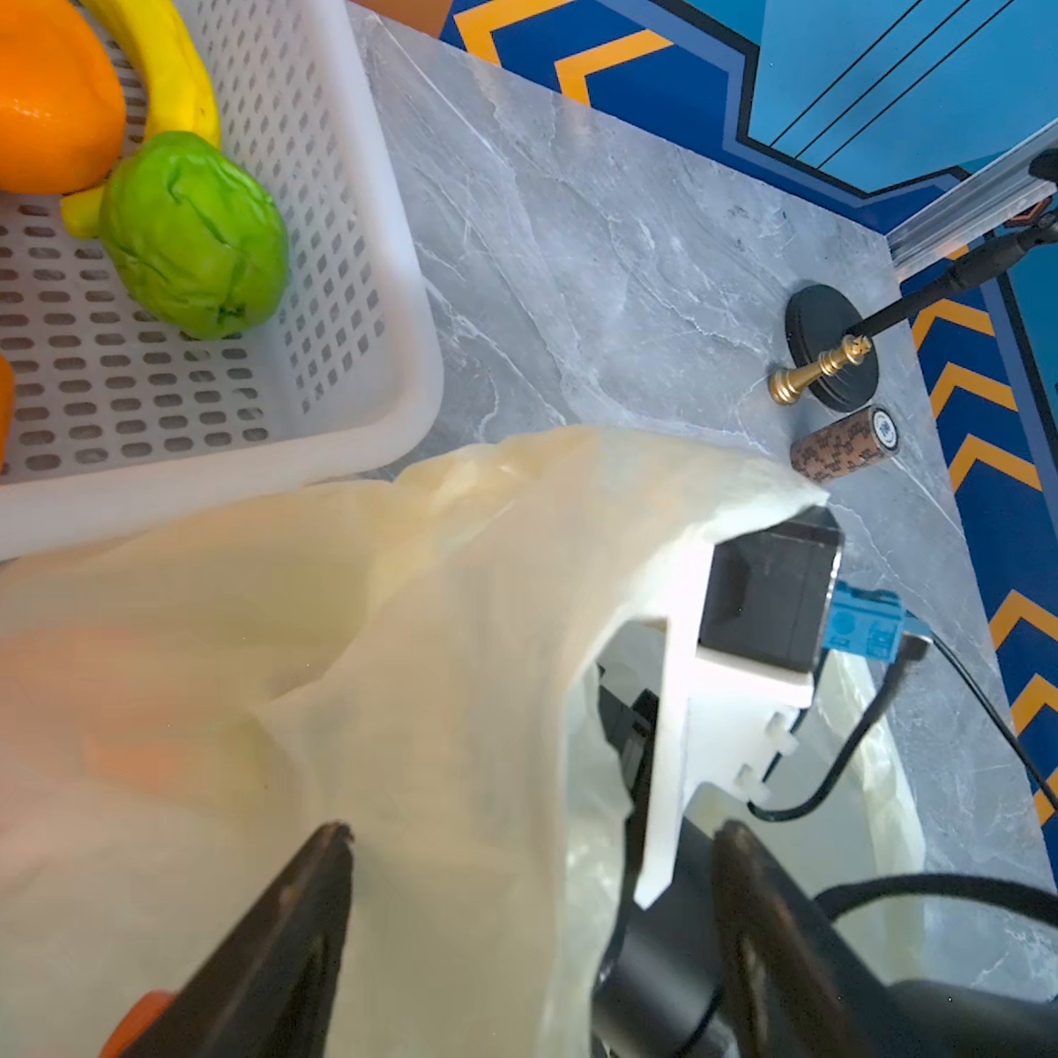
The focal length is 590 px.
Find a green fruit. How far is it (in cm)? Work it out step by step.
Pixel: (192, 226)
Edges: (141, 304), (248, 176)
Span in the image = √((248 − 141)² + (304 − 176)²) = 167 px
True span ≈ 6.4 cm
Depth = focal length × true span ÷ span in the image = 590 × 6.4 ÷ 167 = 22.6 cm
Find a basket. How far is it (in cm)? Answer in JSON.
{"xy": [162, 424], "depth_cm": 26.3}
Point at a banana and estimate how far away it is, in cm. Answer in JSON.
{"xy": [192, 108], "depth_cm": 26.8}
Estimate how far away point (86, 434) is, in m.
0.249
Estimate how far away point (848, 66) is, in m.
0.496
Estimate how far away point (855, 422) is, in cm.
45.1
